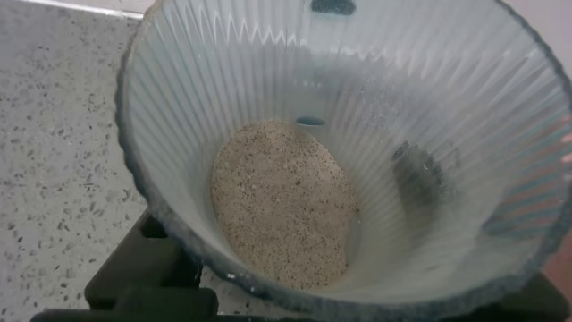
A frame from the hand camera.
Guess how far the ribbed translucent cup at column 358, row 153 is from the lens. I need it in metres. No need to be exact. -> About 0.16 metres from the camera.
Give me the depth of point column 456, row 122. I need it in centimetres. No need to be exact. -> Approximately 12 centimetres.
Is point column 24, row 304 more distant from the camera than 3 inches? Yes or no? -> Yes.
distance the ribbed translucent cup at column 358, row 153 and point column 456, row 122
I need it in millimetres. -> About 50 millimetres, straight-line.
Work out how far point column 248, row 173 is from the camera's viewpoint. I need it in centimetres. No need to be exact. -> I'd estimate 16 centimetres.
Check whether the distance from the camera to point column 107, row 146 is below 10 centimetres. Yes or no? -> No.
